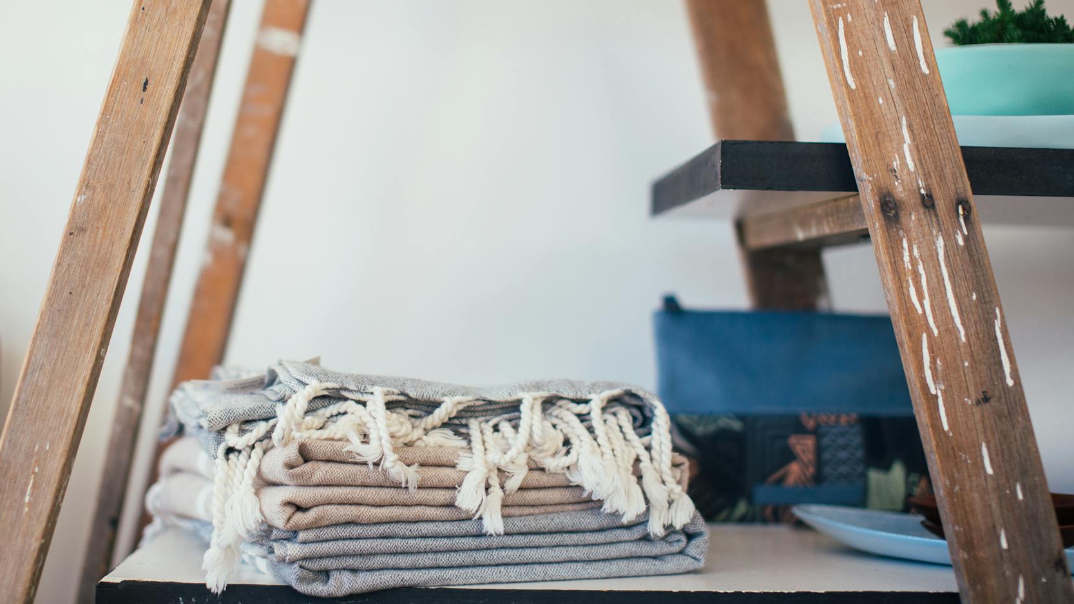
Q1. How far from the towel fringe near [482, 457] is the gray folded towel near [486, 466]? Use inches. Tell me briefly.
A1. 0.3 in or so.

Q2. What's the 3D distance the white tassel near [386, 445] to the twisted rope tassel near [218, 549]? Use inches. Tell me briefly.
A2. Close to 5.1 in.

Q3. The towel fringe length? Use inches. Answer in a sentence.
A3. I make the towel fringe about 12.8 in.

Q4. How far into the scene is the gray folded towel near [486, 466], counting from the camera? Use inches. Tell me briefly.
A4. Roughly 29.5 in.

